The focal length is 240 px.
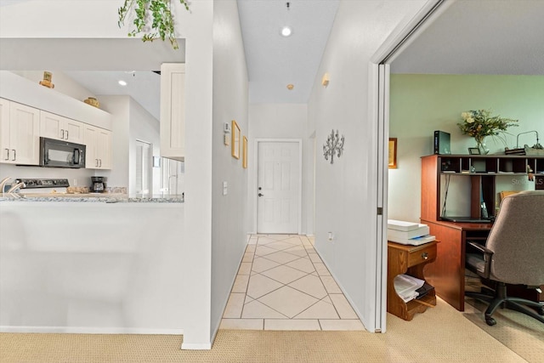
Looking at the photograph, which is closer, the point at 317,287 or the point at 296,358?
the point at 296,358

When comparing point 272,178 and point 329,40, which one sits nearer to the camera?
point 329,40

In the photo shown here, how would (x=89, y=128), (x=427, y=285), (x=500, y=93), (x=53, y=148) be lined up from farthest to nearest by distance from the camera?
1. (x=89, y=128)
2. (x=53, y=148)
3. (x=500, y=93)
4. (x=427, y=285)

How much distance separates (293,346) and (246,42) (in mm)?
3424

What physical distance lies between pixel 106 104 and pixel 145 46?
12.7ft

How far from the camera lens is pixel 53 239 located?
181 cm

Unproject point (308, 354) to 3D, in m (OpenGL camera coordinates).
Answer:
(0.24, -1.16, -1.61)

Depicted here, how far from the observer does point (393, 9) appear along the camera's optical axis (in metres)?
1.54

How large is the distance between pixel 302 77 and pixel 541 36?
274 centimetres

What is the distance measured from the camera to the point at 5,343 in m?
1.68

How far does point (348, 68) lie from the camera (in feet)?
7.64

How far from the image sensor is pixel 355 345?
1684 millimetres

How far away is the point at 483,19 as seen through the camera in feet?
6.20

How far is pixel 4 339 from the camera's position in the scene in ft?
5.65

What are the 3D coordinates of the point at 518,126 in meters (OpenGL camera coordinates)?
(2.87, 0.64, -2.79)

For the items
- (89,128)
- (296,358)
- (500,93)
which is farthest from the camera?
(89,128)

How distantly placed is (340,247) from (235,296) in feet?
3.93

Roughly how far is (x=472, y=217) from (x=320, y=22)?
111 inches

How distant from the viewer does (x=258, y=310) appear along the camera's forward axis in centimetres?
213

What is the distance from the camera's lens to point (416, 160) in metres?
2.78

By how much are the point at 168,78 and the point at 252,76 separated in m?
2.38

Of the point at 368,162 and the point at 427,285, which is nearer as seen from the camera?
the point at 368,162

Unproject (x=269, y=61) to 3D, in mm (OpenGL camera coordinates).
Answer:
(-32, 1811, -3621)
